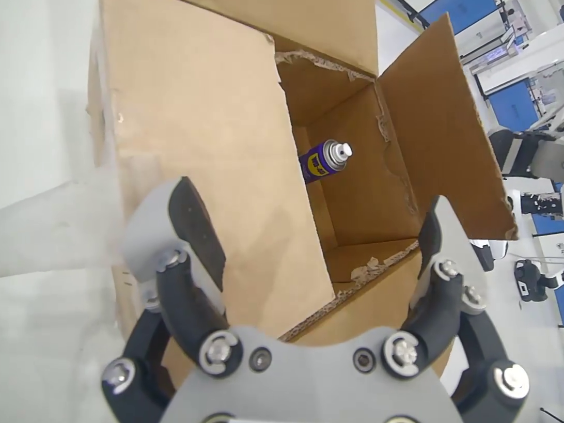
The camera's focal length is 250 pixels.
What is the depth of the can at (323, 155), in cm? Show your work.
Actual size ≈ 4.4 cm
Edges: (319, 143), (331, 175)
Size in the image = √((331 − 319)² + (175 − 143)²) = 34 px
Distance from the camera = focal length × actual size ÷ size in the image = 250 × 4.4 ÷ 34 = 32.4 cm
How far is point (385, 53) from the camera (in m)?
2.38
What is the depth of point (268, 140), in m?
0.18
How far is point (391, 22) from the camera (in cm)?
267.5
